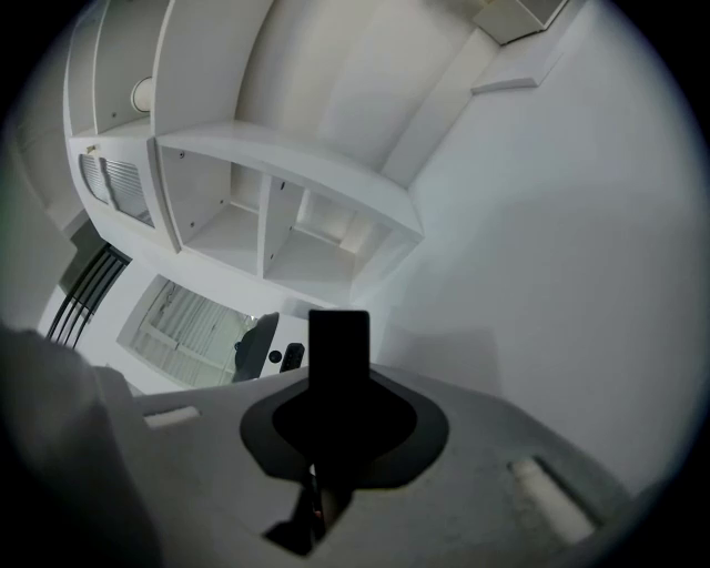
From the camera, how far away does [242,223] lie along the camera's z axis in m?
0.433

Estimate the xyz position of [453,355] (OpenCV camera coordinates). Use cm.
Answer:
(9.4, 6.9, 13.4)

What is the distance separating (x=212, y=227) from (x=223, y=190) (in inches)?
4.71

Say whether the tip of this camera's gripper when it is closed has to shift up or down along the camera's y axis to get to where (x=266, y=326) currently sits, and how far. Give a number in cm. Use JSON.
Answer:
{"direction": "down", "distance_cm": 15.2}

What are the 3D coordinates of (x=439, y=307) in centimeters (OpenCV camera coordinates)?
(9.8, 3.0, 17.2)

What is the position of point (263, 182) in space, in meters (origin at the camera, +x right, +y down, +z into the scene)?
(-0.126, -0.141, 0.202)

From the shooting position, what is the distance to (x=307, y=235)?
0.519 m

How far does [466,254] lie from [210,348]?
14.871ft

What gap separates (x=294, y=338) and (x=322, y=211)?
538 mm

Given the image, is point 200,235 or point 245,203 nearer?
point 200,235

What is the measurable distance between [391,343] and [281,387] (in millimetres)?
189

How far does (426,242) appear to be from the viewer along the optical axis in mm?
236

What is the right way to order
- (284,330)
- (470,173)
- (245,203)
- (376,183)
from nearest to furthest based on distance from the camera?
(470,173) → (376,183) → (245,203) → (284,330)

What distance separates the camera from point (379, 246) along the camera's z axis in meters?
0.379

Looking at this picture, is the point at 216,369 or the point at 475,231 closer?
the point at 475,231

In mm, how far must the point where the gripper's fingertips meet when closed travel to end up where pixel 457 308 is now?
123

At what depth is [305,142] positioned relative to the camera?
29.8 centimetres

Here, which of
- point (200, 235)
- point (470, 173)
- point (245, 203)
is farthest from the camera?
point (245, 203)

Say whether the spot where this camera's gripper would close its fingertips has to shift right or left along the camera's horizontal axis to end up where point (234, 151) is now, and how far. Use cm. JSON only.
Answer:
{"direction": "left", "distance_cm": 15.7}

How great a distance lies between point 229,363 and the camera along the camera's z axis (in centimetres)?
391.7

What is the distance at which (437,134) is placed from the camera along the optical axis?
272 millimetres

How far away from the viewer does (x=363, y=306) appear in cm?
37.5

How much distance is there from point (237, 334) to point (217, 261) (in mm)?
5338

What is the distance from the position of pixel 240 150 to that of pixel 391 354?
365 millimetres

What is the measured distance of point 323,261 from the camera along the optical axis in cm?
48.7

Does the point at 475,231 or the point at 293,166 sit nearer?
the point at 475,231

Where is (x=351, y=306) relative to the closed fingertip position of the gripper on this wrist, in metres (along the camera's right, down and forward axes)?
(0.005, 0.013, 0.319)
